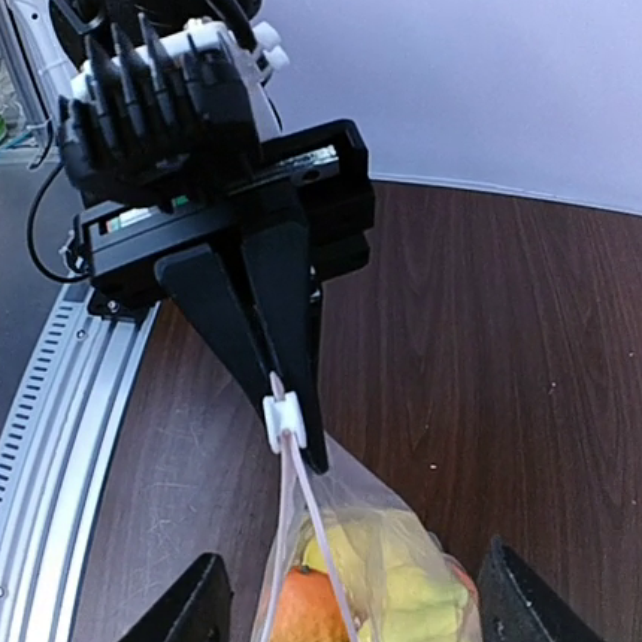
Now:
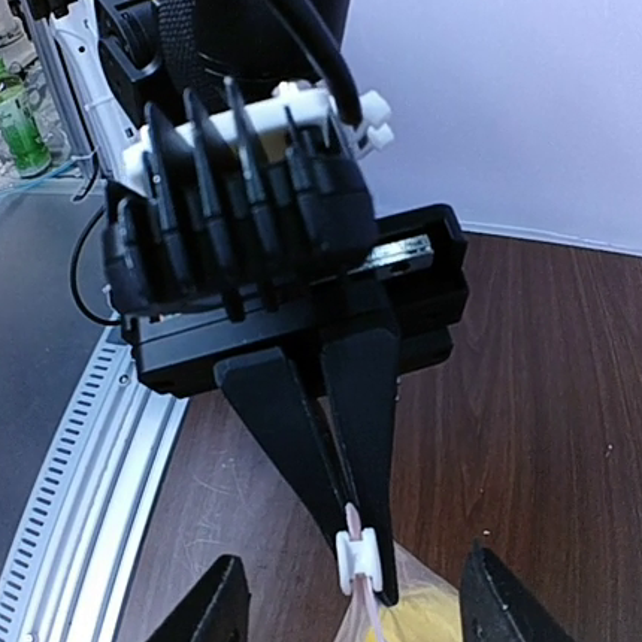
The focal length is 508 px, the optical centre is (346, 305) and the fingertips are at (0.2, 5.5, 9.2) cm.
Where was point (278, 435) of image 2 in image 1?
[210, 318]
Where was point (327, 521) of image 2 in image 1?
[255, 390]
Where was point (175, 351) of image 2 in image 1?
[122, 255]
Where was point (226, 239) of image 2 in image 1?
[140, 118]
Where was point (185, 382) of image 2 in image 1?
[133, 287]
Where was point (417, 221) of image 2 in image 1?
[323, 133]
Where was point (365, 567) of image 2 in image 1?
[290, 424]
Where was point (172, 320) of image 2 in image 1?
[118, 230]
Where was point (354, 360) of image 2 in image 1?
[270, 249]
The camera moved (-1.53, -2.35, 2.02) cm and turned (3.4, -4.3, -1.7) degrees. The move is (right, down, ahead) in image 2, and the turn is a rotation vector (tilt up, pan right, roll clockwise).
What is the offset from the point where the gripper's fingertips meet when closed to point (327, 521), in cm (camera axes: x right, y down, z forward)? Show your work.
Match in image 1: (255, 390)
Lens distortion: too large to triangulate
Depth by eye ≈ 12.1 cm
Right of the camera ≈ -0.5 cm
Down from the camera ≈ 5.5 cm
Offset = (right, down, depth) - fingertips = (-0.5, 5.5, 12.1) - (0.2, 5.5, 9.2) = (-0.7, 0.0, 2.9) cm
Between the fingers? no
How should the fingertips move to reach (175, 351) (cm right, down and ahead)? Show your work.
Match in image 1: (122, 255)
Lens distortion: too large to triangulate
Depth by eye ≈ 12.6 cm
Right of the camera ≈ -4.4 cm
Down from the camera ≈ 1.2 cm
Offset = (right, down, depth) - fingertips = (-4.4, 1.2, 12.6) - (0.2, 5.5, 9.2) = (-4.6, -4.3, 3.4) cm
Between the fingers? no
